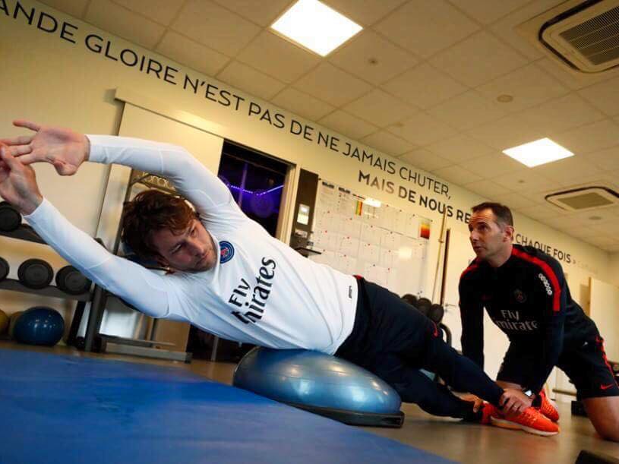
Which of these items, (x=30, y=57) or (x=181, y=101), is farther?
(x=181, y=101)

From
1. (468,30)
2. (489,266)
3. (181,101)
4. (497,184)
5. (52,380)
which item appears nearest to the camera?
(52,380)

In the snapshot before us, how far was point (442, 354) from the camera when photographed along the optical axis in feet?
6.90

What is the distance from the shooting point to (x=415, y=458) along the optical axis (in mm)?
1127

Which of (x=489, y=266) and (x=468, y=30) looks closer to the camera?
(x=489, y=266)

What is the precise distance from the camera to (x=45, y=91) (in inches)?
142

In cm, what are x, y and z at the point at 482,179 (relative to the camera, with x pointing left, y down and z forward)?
(-228, -69, 614)

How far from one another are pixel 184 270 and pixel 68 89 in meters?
2.84

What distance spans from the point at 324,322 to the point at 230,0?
2.65 meters

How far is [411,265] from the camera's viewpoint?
583 cm

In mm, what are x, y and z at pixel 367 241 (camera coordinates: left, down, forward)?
(-686, 116, 5448)

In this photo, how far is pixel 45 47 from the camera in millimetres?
3638

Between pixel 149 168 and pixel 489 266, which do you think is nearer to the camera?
pixel 149 168

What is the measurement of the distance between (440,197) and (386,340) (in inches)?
180

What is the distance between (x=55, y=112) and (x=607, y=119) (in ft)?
15.9

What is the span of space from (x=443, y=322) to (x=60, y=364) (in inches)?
198

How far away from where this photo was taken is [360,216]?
5.43 metres

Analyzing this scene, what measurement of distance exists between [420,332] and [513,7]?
7.78 feet

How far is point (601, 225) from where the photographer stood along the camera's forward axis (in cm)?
720

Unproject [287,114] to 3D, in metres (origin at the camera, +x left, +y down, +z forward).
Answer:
(0.24, -1.28, 5.00)

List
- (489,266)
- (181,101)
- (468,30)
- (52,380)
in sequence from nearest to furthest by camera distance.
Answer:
(52,380), (489,266), (468,30), (181,101)

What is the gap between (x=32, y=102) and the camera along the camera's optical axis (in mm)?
3547

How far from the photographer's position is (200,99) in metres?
4.41
